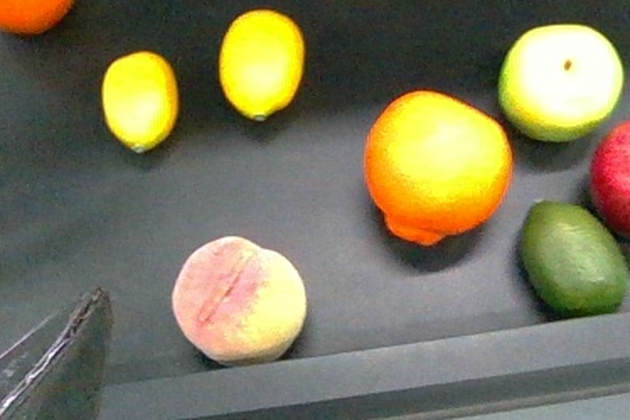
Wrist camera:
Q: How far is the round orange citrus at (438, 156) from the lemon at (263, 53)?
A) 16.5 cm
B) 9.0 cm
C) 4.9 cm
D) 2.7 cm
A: A
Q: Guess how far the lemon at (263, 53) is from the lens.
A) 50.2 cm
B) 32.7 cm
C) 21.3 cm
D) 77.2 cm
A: A
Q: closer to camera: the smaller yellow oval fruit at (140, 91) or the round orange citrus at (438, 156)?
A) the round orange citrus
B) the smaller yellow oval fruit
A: A
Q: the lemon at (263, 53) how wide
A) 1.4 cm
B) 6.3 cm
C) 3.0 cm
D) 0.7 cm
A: B
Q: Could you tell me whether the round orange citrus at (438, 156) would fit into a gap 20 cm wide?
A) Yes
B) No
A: A
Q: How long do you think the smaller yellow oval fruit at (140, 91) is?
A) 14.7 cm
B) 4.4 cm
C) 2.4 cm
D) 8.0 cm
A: D
